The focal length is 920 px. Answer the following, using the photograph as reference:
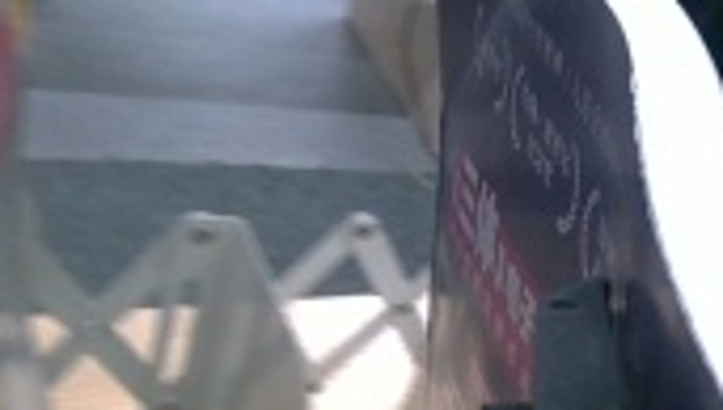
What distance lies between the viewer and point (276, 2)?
2346 millimetres

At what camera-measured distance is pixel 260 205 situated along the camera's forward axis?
67.09 inches

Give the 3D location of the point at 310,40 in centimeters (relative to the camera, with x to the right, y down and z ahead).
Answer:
(-10.3, -37.7, 224.9)

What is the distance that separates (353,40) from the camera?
91.01 inches

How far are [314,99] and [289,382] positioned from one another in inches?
68.31

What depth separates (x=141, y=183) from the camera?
166.7cm

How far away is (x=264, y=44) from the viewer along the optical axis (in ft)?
7.144

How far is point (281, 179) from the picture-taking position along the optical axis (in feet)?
5.851

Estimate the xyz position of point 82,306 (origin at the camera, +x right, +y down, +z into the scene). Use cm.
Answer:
(-10.4, 4.0, 37.7)

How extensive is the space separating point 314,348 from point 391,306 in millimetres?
109

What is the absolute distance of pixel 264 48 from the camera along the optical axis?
7.072ft

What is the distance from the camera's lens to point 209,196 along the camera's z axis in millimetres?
1687

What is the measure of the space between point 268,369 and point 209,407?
3.02 inches

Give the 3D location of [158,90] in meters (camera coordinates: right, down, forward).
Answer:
(-0.372, -0.212, 1.906)

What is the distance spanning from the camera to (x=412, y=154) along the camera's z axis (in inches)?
78.14

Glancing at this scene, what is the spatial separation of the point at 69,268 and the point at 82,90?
0.480 metres
